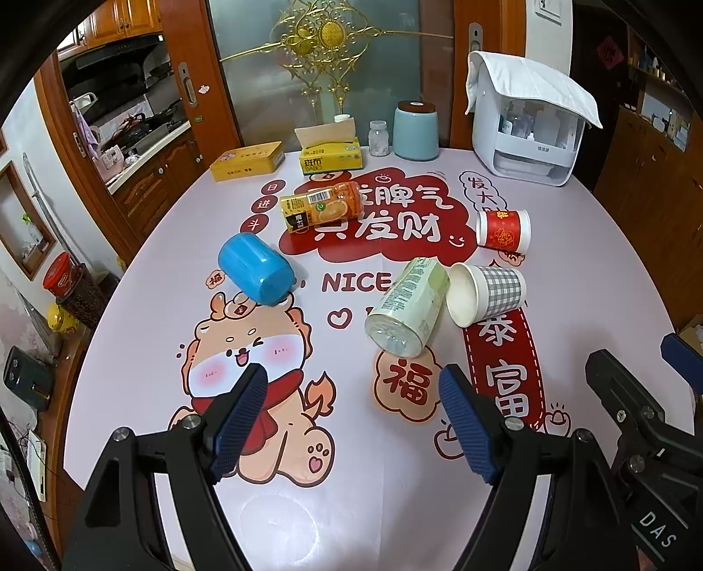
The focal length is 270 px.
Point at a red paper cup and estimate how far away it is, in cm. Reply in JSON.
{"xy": [504, 230], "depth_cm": 33.2}
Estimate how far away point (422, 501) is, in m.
0.194
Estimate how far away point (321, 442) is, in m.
0.240
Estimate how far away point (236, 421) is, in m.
0.080
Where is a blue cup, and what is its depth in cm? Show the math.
Pixel: (257, 268)
Endpoints: (238, 286), (274, 250)
Span in the image = sqrt((274 - 238)^2 + (286 - 250)^2) = 51 px
Actual span: about 6.4 cm
Distance from the camera = focal length * actual span / span in the image = 270 * 6.4 / 51 = 33.9 cm
